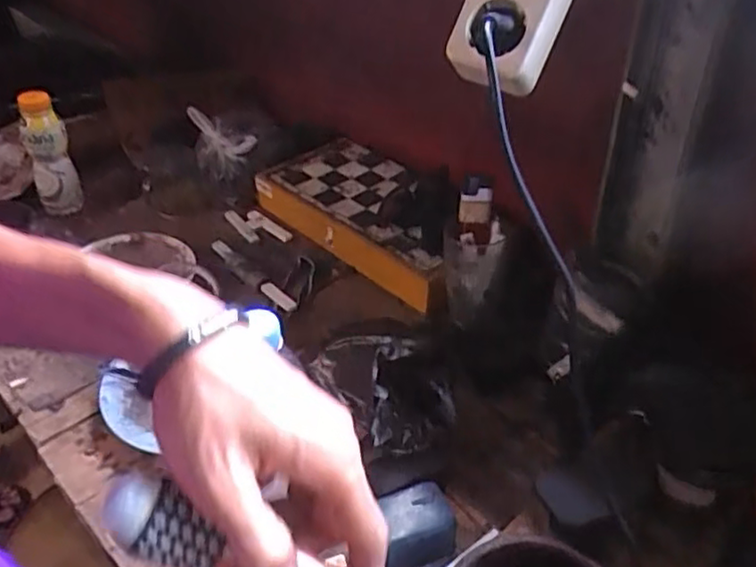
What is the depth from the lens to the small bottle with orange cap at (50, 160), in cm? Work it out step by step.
Edge pixels: (31, 90), (67, 215)
Physical size across the view ~ 18.6 cm
Size in pixels = sqrt((67 - 31)**2 + (215 - 90)**2) = 130 px
Focal length ~ 680 px
Depth = focal length * physical size / size in pixels = 680 * 18.6 / 130 = 97.3 cm
